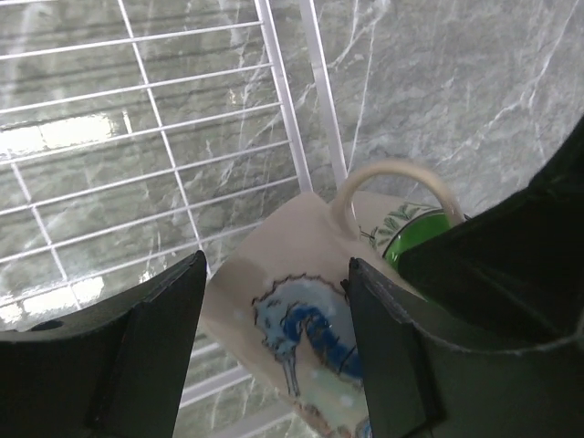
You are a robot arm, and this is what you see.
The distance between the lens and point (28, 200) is 244 millimetres.
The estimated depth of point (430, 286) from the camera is 153 millimetres.
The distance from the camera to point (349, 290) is 149 millimetres.
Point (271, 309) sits 148 millimetres from the camera.
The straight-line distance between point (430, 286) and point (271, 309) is 69 millimetres.
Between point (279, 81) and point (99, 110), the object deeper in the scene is point (279, 81).
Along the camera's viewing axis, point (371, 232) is 247 millimetres out.
